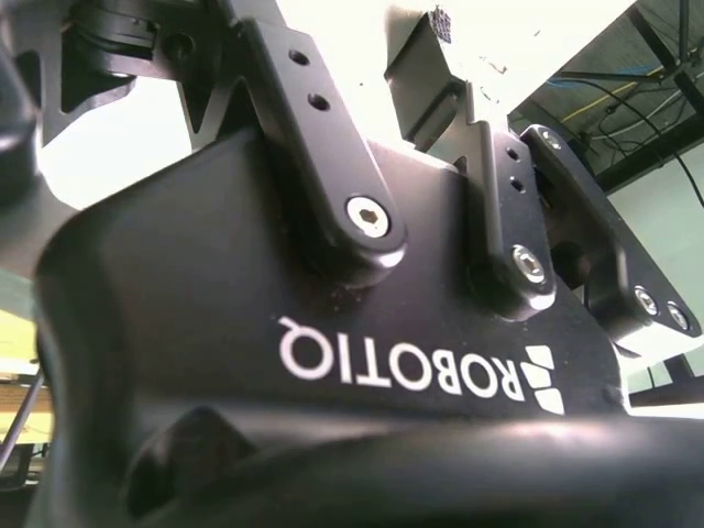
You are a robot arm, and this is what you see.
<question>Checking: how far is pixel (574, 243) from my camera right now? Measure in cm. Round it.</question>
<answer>Approximately 13cm</answer>
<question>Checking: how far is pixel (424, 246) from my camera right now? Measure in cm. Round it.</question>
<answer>Approximately 9cm</answer>
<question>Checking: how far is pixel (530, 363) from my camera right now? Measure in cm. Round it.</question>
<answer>Approximately 9cm</answer>
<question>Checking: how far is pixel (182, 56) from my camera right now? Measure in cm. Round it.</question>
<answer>Approximately 12cm</answer>
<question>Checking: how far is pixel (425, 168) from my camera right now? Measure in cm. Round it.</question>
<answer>Approximately 11cm</answer>
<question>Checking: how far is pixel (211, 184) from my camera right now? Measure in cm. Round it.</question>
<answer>Approximately 8cm</answer>
